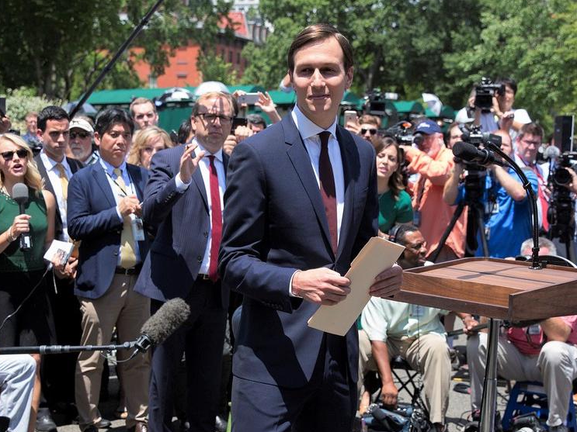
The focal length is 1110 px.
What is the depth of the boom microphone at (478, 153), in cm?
533.2
